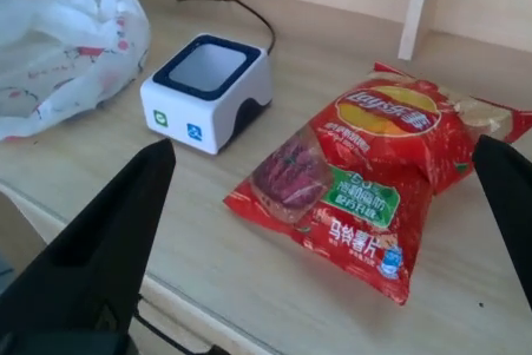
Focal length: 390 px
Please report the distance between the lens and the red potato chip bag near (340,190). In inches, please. Around 10.9 in.
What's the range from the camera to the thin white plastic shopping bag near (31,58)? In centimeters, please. Around 50.4 cm.
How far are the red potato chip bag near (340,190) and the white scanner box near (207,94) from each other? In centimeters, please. Around 16.8 cm.
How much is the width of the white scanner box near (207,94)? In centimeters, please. Around 13.4 cm.
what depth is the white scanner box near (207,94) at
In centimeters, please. Around 36.4 cm.
